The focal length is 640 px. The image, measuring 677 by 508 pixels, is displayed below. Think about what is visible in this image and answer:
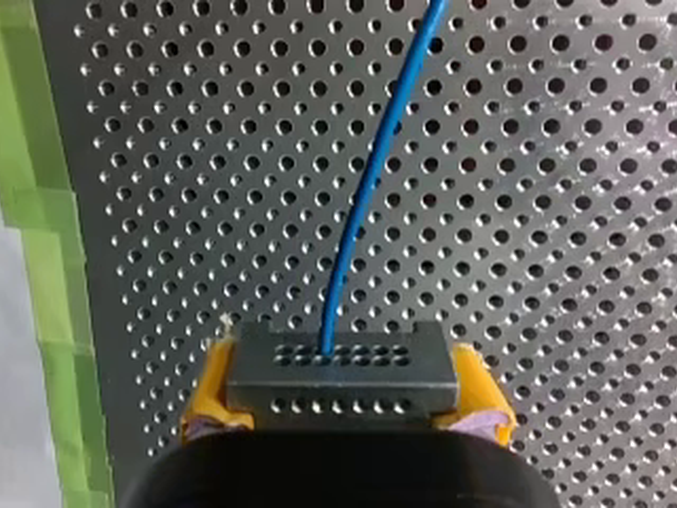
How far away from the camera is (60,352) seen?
0.432m

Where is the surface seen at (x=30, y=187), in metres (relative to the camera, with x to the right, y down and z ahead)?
(-0.187, -0.040, 0.388)

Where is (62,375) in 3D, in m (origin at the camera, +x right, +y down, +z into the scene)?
(-0.192, 0.085, 0.440)

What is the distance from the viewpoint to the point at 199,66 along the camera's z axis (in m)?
0.346

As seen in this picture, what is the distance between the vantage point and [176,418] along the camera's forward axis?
439mm

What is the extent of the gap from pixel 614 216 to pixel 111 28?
287 millimetres

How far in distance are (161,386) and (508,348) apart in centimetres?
23.0

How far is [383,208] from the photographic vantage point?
0.360 m

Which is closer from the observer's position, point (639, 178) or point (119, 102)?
point (639, 178)

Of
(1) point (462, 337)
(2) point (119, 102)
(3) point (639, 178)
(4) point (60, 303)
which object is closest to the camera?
(3) point (639, 178)

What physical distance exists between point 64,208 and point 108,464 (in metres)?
0.198

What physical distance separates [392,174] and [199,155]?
110 mm

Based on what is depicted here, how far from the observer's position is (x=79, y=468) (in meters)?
0.471

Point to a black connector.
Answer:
(341, 371)

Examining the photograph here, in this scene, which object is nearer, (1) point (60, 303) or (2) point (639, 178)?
(2) point (639, 178)

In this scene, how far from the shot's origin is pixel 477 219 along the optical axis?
0.355m

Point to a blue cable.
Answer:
[369,180]

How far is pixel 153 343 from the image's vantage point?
0.419m

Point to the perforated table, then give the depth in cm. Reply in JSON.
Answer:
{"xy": [623, 212], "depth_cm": 34.2}

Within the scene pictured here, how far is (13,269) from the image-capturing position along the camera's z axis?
1.357 feet
